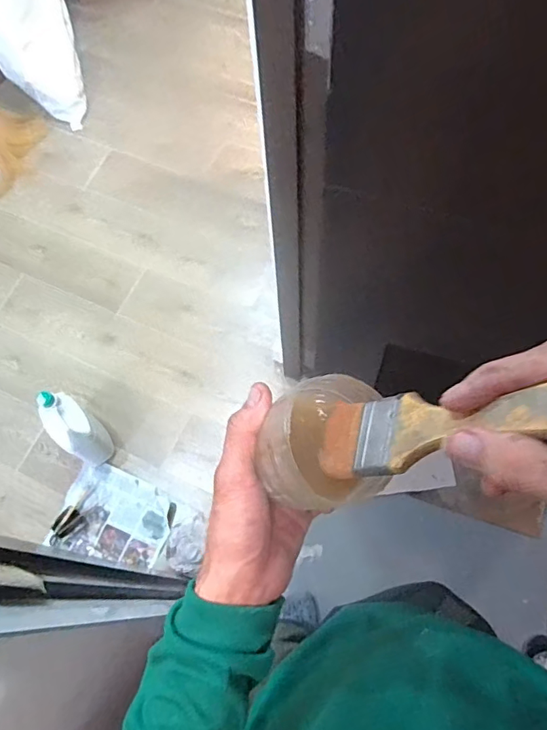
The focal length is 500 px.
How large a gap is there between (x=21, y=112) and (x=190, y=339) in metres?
1.28

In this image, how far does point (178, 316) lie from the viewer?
189.2 cm

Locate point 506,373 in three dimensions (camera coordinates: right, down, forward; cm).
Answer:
(9.5, 0.5, 20.6)

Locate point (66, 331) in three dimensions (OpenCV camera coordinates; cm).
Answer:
(-75.7, -10.8, 187.1)

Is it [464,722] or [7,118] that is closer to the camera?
[464,722]

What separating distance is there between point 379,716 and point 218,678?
0.399 feet

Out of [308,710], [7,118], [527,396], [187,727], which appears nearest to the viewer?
[527,396]

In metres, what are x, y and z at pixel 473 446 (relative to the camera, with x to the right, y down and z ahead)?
(0.083, 0.035, 0.205)

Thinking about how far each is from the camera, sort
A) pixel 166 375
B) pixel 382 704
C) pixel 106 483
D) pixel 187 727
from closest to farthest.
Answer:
pixel 187 727, pixel 382 704, pixel 106 483, pixel 166 375

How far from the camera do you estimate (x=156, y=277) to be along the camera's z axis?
1.97 m

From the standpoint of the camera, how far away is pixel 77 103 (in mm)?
2314

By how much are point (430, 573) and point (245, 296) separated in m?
1.14

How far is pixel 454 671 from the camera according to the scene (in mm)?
350

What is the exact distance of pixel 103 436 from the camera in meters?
1.65

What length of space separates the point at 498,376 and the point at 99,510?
1550mm

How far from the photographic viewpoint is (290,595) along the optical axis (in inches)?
53.71

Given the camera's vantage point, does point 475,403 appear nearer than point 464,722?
Yes

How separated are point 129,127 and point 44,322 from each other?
0.97m

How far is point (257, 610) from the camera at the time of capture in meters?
0.30

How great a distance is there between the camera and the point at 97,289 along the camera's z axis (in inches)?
76.91

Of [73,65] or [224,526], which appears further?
[73,65]

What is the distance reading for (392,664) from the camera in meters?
0.37

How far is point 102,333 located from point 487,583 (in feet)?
5.03
